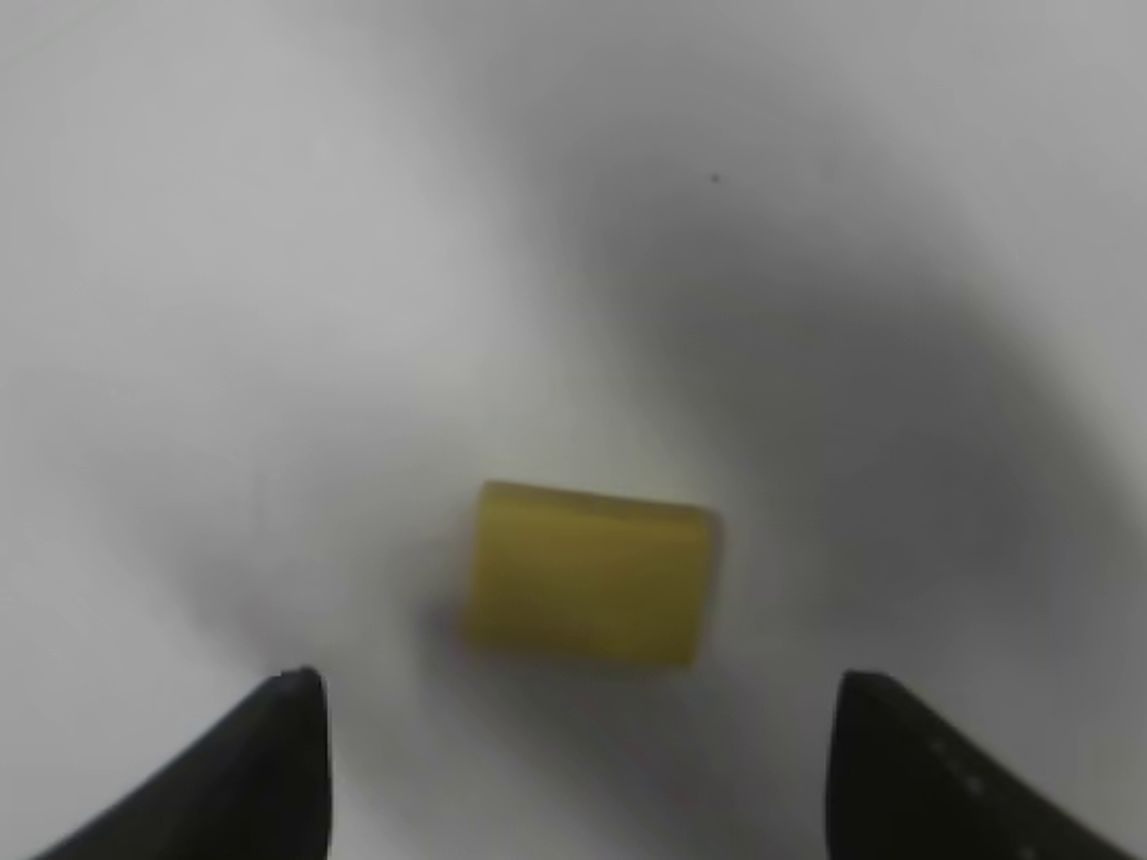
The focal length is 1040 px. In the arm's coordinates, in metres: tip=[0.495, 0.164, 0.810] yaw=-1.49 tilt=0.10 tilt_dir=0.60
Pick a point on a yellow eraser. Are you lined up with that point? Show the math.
Yellow eraser: at (590, 575)
Where the gripper would land: (582, 659)
Gap right in the image ~ 0.001 m
Gap up in the image ~ 0.017 m
Image right, in the arm's axes = (cos(yaw), sin(yaw)) = (cos(-1.49), sin(-1.49)) = (0.081, -0.997)
Image up, in the arm's axes = (-sin(yaw), cos(yaw)) = (0.997, 0.081)
Move = gap right * image right + gap up * image up = 0.001 * (0.081, -0.997) + 0.017 * (0.997, 0.081) = (0.017, 0.000) m
Goal = tip + move = (0.495, 0.164) + (0.017, 0.000) = (0.512, 0.164) m
Distance to move = sqrt(0.017**2 + 0.000**2) = 0.017 m
Lined up (within 0.02 m)? 0.017 < 0.02, so yes
